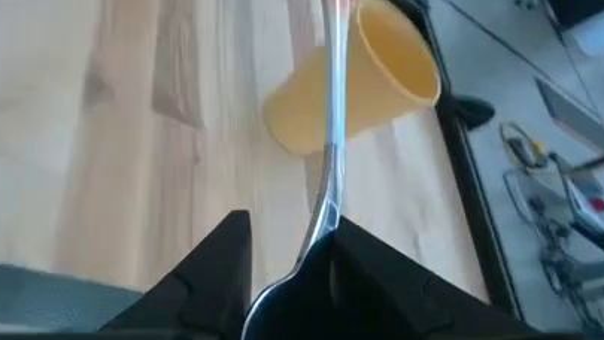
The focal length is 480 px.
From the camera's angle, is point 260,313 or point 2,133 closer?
point 260,313

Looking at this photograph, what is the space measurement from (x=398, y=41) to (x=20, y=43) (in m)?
0.24

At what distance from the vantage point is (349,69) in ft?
1.00

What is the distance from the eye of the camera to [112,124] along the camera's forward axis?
0.882 feet

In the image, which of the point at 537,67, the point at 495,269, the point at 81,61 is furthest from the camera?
the point at 537,67

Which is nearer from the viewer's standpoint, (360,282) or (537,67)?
(360,282)

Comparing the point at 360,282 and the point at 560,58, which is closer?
the point at 360,282

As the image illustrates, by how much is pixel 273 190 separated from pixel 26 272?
173mm

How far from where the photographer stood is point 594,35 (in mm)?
5490

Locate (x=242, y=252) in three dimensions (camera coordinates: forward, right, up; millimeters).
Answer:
(84, -10, -14)

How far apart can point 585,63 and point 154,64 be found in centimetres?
622.3

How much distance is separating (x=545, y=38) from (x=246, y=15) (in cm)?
538.7

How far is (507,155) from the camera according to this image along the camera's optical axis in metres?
3.23

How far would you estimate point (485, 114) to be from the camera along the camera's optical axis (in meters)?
0.60

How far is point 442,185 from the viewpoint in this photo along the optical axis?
0.52m

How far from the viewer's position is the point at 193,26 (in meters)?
0.35

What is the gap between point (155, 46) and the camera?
31.8 centimetres

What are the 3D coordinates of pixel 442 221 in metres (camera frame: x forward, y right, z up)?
(0.487, 0.133, -0.049)

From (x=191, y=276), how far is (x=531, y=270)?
3003mm

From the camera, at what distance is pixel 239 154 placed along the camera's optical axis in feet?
1.09

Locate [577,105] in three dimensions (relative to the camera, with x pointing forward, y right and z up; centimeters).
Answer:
(482.9, 256.2, 61.6)

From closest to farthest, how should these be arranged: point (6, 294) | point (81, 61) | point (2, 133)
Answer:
point (6, 294), point (2, 133), point (81, 61)

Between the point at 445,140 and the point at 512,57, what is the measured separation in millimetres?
4019
